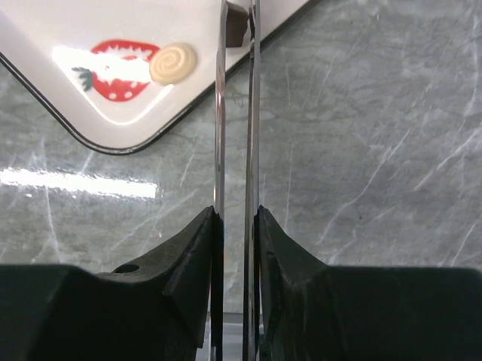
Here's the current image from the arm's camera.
the chocolate from gripper fingertips	15 cm.
